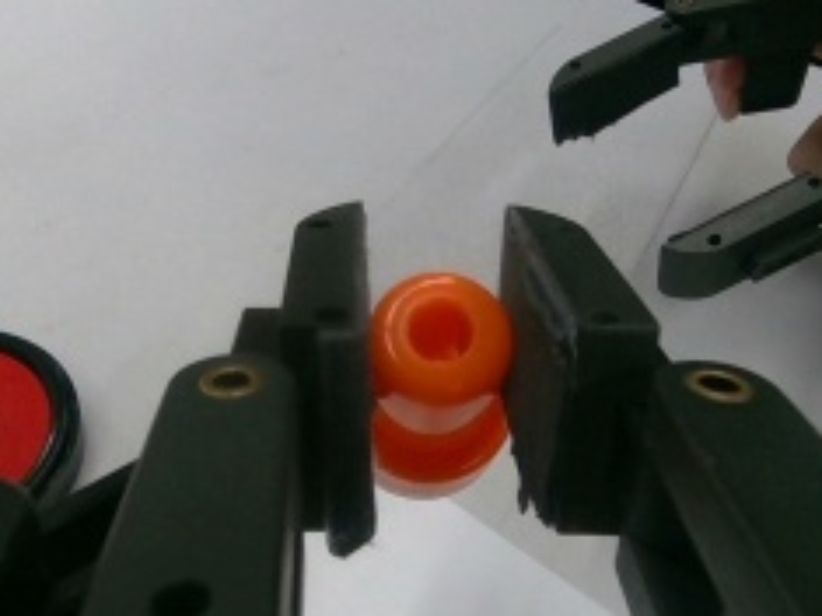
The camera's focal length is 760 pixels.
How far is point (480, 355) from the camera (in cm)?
10.1
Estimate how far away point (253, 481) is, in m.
0.064
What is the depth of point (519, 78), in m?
0.358
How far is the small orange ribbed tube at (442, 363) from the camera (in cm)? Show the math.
Physical size ≈ 3.1 cm
Edge pixels: (442, 274), (442, 491)
Size in the image = 491 - 274 = 217 px
Depth = focal length * physical size / size in the image = 760 * 3.1 / 217 = 10.9 cm
